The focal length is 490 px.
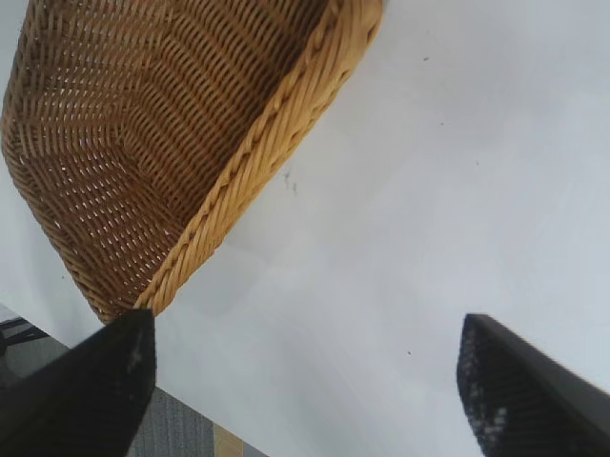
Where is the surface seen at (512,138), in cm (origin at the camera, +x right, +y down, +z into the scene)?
(9.9, -3.9, 23.8)

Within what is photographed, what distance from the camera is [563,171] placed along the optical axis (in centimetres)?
22.9

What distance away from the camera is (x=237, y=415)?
39.6 cm

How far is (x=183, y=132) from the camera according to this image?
0.35m

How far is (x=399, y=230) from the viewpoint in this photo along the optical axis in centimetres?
28.0

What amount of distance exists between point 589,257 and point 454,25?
0.13 metres

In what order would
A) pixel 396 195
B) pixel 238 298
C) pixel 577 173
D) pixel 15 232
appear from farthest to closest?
pixel 15 232
pixel 238 298
pixel 396 195
pixel 577 173

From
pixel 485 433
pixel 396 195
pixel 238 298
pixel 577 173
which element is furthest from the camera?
pixel 238 298

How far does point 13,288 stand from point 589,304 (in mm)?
590

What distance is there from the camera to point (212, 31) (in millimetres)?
318

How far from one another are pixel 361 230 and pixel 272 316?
102mm

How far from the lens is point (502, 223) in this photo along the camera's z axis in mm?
249

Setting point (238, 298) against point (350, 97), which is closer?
point (350, 97)

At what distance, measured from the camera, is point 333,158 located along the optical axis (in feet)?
0.97

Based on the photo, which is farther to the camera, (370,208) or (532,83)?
(370,208)

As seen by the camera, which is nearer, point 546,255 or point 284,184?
point 546,255

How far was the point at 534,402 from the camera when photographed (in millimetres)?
88

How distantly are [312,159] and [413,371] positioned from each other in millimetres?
143

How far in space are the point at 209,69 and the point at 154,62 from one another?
0.05m

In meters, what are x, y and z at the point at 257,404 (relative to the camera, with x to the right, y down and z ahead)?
(-0.039, 0.144, 0.379)

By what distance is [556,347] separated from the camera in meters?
0.25

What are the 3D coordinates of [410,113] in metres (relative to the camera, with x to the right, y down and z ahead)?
(0.055, -0.056, 0.263)

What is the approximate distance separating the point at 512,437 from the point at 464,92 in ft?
0.61
